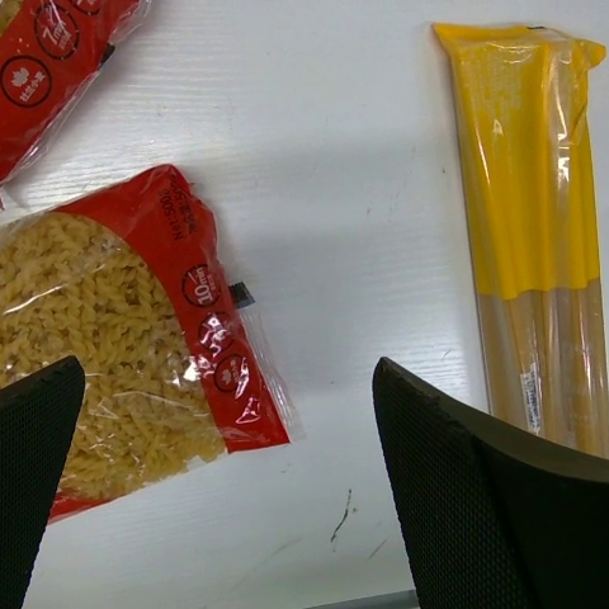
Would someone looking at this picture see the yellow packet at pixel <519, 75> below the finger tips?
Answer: No.
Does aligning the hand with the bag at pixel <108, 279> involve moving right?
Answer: No.
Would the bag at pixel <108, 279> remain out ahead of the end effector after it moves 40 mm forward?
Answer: Yes.
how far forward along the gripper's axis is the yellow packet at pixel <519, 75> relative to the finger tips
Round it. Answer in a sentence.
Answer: The forward distance from the fingertips along the tool axis to the yellow packet at pixel <519, 75> is 7 in.
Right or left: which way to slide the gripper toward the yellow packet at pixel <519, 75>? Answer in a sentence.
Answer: For alignment with the yellow packet at pixel <519, 75>, the direction of travel is right.
